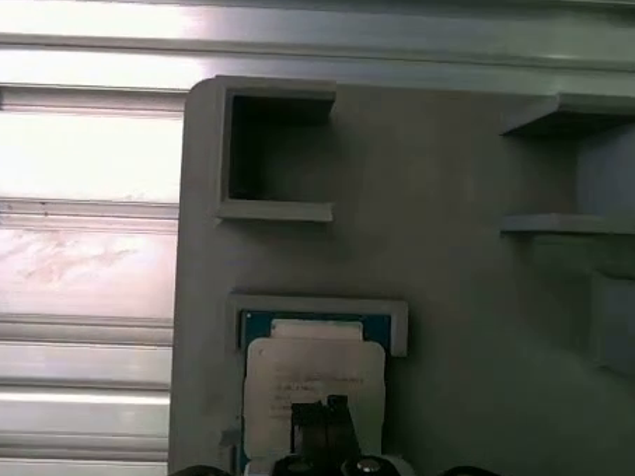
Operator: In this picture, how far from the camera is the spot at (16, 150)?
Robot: 18.6 cm
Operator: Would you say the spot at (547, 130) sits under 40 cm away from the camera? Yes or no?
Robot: yes
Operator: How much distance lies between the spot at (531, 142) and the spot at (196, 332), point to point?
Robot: 13.0 cm
